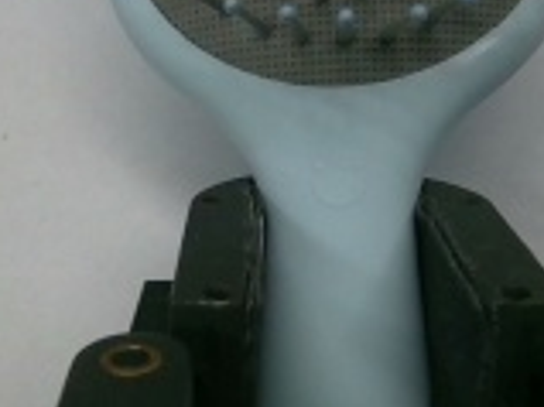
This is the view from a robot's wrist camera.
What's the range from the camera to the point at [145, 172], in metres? around 0.135 metres
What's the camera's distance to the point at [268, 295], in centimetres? around 8.7 centimetres
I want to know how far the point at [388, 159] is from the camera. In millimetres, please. around 89 millimetres
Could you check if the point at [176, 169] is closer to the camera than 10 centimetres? nope
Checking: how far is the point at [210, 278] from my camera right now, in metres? around 0.074 metres
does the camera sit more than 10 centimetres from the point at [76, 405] nope
